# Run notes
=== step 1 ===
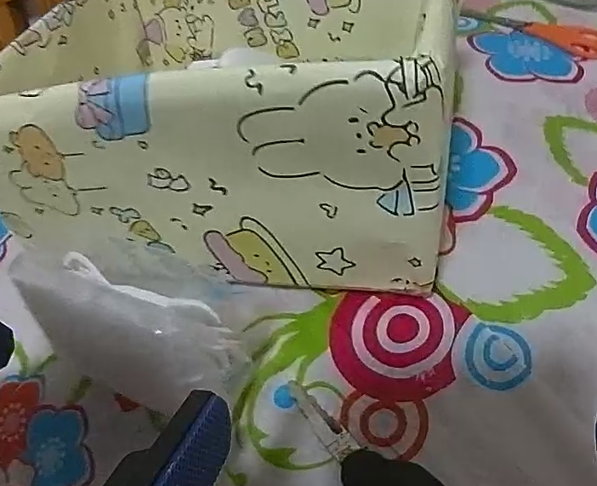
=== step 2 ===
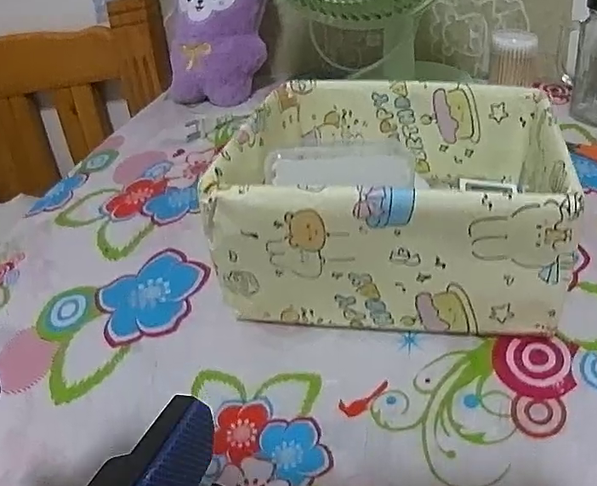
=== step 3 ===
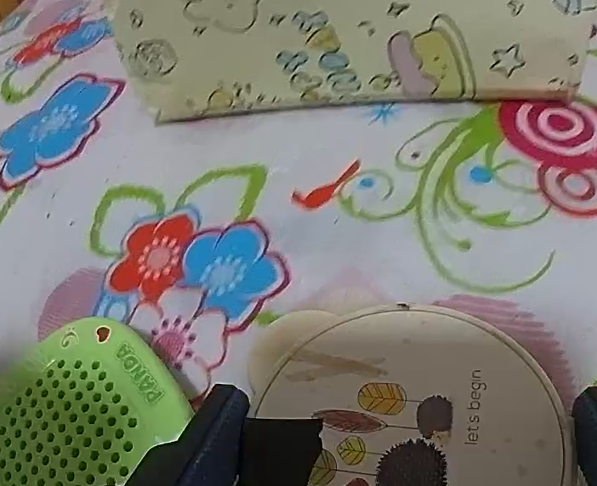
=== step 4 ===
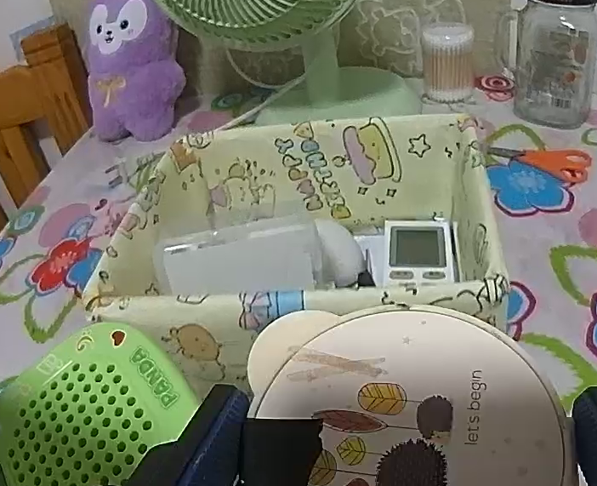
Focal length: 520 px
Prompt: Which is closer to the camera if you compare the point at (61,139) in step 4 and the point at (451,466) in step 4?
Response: point at (451,466) in step 4

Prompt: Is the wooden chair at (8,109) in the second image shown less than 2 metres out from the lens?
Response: Yes

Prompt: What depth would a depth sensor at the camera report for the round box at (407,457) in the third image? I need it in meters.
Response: 0.103

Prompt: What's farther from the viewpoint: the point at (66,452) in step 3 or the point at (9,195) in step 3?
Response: point at (9,195) in step 3

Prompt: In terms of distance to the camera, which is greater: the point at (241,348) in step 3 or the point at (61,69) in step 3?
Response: point at (61,69) in step 3

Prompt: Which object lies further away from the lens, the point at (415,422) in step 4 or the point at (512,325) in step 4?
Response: point at (512,325) in step 4

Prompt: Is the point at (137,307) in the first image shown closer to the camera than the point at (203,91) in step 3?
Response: Yes

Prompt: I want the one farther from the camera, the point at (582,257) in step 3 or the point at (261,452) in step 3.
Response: point at (582,257) in step 3

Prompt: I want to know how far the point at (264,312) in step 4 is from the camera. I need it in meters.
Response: 0.213

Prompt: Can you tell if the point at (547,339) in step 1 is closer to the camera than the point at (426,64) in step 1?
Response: No

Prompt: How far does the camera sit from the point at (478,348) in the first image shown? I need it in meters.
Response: 0.175

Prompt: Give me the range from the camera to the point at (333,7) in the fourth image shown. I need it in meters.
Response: 0.387

